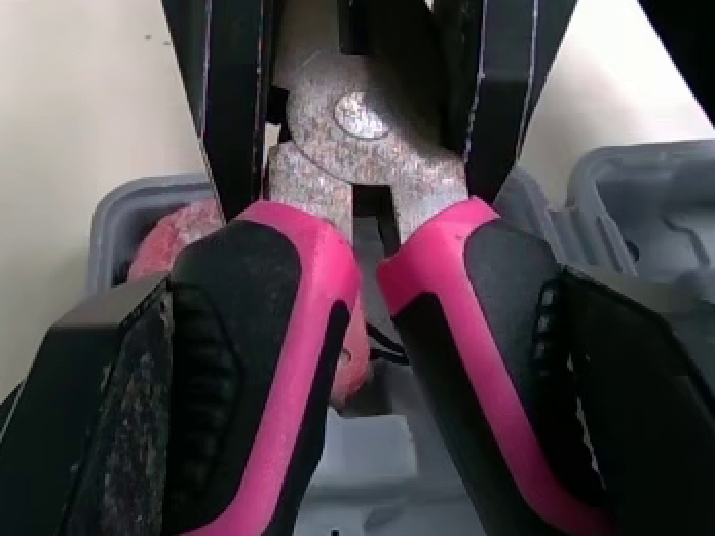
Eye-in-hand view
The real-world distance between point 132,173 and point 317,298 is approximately 160 mm.
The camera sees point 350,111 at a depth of 106 mm.
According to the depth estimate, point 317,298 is 87 mm from the camera.
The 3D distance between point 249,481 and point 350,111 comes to 51 mm.
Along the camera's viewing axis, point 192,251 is 92 mm out.
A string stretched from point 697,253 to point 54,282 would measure 170 mm.
